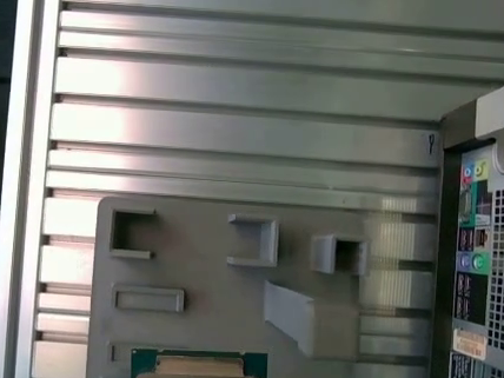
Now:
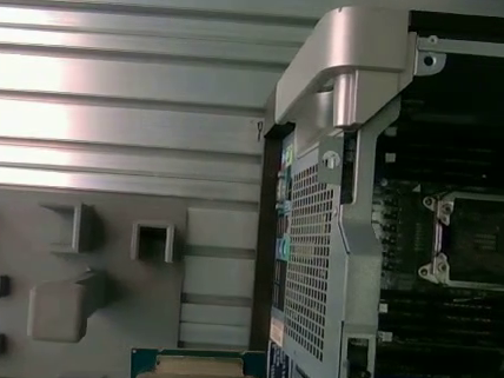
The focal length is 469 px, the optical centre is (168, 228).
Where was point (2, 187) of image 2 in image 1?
[177, 199]
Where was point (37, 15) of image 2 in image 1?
[209, 27]
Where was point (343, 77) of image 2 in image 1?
out of view
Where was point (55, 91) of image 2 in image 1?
[229, 103]
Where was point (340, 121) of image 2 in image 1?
out of view
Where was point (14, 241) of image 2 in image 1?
[192, 254]
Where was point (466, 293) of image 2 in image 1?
out of view
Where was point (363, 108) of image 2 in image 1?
out of view
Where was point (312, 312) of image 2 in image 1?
out of view
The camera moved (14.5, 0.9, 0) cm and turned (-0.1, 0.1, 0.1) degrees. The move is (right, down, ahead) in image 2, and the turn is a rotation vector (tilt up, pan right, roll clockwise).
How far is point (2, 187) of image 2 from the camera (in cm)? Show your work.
In image 1: (177, 199)
Lens distortion: small
With the camera's turn undone = (177, 199) rotated by (0.1, -0.1, -0.1) degrees = (176, 198)
Disparity in x = 176 − 2 = 174 px
Pixels from centre = 176 − 168 = 8 px
Depth = (focal length × move right − pixels from centre × move ahead) / disparity = (469 × 14.5 − 8 × 0) / 174 = (6800.5 − 0) / 174 = 6800.5 / 174 = 39.1 cm
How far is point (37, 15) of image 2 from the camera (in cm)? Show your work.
In image 1: (209, 27)
Lens distortion: small
With the camera's turn undone = (209, 27) rotated by (0.1, -0.1, -0.1) degrees = (208, 26)
Disparity in x = 208 − 37 = 171 px
Pixels from centre = 208 − 168 = 40 px
Depth = (focal length × move right − pixels from centre × move ahead) / disparity = (469 × 14.5 − 40 × 0) / 171 = (6800.5 − 0) / 171 = 6800.5 / 171 = 39.8 cm
